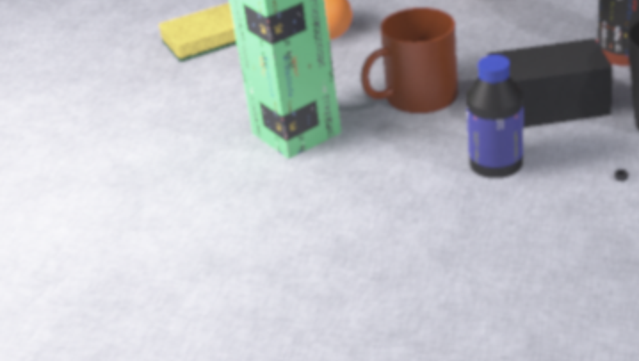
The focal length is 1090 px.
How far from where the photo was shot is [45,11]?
1493 mm

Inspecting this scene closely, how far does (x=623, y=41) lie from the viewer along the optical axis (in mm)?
1212

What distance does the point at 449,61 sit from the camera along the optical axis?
1.17 meters

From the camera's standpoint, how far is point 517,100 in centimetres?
104.5

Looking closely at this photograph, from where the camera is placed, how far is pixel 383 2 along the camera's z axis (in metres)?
1.42

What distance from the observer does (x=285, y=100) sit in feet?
3.67

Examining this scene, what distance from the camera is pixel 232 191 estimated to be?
1.12m

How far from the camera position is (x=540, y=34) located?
1.31 m

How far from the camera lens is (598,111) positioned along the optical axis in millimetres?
1149
